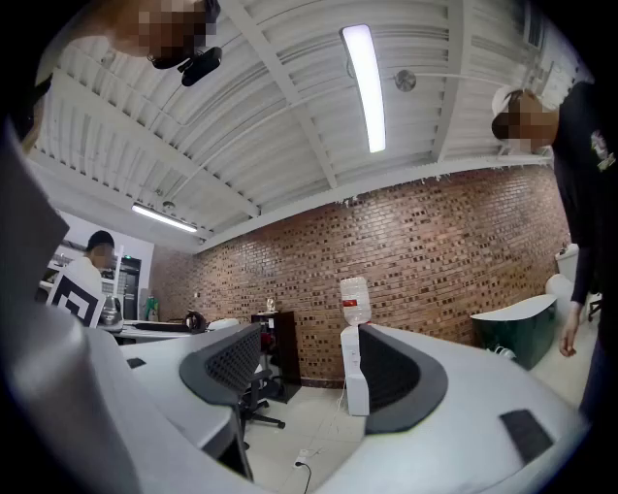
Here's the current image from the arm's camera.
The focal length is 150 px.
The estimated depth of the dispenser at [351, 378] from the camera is 93.9 centimetres.
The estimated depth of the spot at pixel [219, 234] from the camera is 295.8 centimetres.
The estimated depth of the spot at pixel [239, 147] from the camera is 148.4 centimetres.
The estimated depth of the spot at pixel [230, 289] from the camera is 239.3 centimetres.
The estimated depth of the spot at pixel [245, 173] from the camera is 188.2 centimetres.
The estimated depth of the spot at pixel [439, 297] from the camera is 123.0 centimetres.
